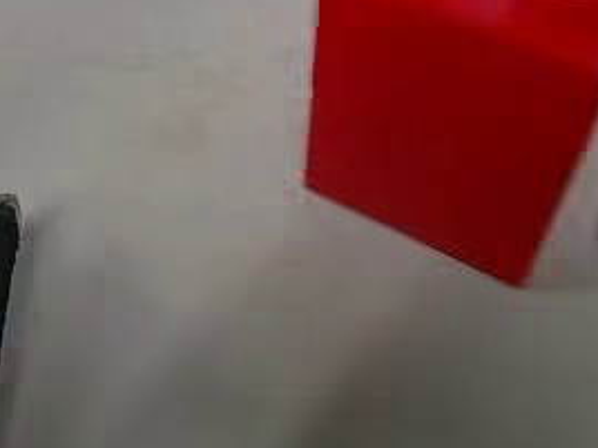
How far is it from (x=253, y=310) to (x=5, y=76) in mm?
51

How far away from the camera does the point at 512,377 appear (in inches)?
3.98

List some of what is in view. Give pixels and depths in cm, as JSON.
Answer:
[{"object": "red cube", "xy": [494, 67], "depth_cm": 8.6}]

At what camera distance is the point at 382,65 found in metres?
0.092

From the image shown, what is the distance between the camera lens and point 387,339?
103mm

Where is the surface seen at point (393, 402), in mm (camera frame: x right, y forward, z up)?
(10, 99, -19)

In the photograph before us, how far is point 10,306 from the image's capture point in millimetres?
102

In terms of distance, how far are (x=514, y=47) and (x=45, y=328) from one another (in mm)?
60

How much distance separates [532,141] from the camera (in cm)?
9.0

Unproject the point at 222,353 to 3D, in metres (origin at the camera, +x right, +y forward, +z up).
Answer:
(-0.009, 0.101, -0.014)

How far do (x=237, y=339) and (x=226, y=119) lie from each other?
3.3 centimetres

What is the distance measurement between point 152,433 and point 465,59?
5.1cm

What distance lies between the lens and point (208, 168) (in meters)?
0.115

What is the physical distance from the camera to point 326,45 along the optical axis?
94mm

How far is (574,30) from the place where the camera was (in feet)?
0.273
